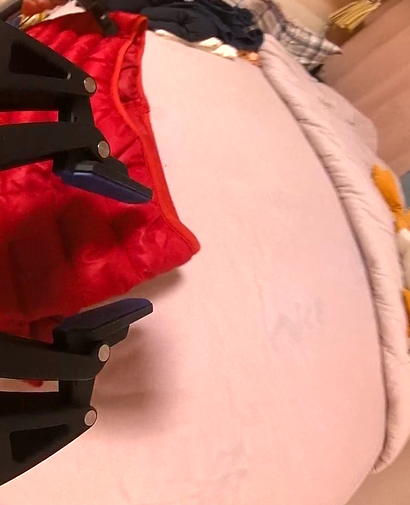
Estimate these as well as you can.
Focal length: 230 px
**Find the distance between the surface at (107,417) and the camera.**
5.3in

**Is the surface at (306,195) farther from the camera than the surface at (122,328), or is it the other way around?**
The surface at (306,195)

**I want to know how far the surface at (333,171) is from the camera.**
19.8in

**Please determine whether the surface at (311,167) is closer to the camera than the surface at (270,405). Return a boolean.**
False

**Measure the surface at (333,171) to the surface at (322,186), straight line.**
3.6in

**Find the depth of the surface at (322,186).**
18.3in

